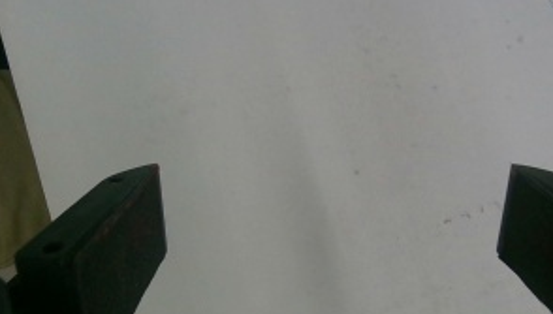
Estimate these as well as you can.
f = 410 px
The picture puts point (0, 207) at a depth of 33 cm.
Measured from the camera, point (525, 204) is 9 cm away.
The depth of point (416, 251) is 22 cm.
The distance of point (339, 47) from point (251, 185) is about 9 cm.
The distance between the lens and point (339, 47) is 23 cm.
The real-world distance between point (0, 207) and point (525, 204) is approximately 36 cm.
